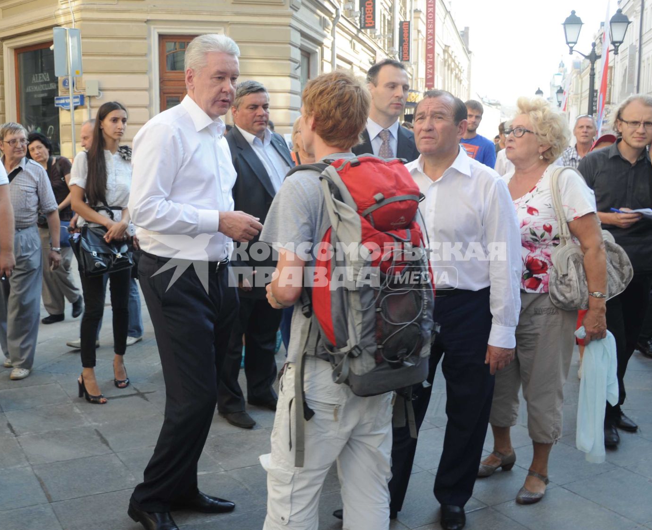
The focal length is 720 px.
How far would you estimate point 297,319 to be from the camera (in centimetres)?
251

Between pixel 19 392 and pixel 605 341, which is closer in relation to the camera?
pixel 605 341

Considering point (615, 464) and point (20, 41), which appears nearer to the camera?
point (615, 464)

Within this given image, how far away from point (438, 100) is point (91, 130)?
12.1 ft

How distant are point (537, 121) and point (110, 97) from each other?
14.3 metres

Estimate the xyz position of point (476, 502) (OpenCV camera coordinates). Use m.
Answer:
(0.78, 1.23, 3.70)

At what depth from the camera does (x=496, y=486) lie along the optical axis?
3.89m

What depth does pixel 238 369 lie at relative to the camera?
508cm

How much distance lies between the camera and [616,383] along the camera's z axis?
3.88 meters

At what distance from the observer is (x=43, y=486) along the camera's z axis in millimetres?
3753

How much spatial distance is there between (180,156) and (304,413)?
139 centimetres

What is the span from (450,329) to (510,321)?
0.28 metres

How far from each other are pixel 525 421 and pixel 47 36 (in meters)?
16.0

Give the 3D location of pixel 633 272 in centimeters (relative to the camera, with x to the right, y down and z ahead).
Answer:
(201, 5, 467)

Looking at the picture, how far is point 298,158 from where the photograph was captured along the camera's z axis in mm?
5445

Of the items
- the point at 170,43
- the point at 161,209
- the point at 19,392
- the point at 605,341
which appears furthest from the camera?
the point at 170,43

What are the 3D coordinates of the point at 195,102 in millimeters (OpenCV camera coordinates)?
(-603, -752, 3304)

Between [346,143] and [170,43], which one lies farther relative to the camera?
[170,43]

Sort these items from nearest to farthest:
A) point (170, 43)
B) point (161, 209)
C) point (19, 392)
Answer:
point (161, 209)
point (19, 392)
point (170, 43)

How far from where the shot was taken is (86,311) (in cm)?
516

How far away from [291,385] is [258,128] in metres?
2.94

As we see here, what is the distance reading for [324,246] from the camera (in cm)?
236

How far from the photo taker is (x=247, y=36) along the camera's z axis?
1678 centimetres
